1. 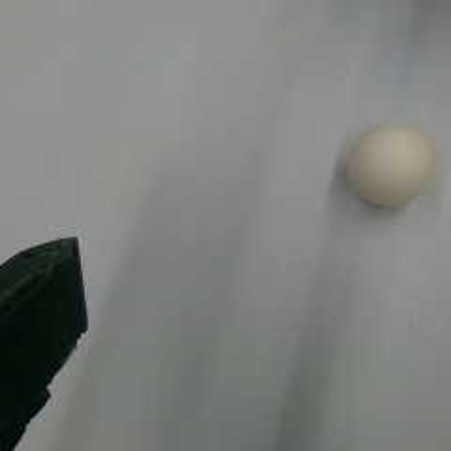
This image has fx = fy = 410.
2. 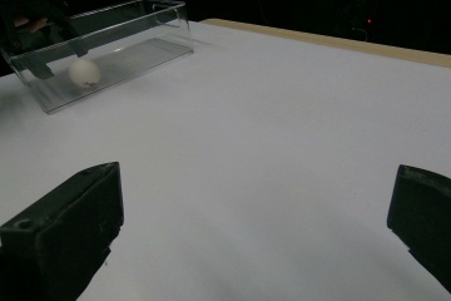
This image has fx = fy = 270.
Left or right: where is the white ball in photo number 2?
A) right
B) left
B
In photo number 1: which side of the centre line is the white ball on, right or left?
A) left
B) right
B
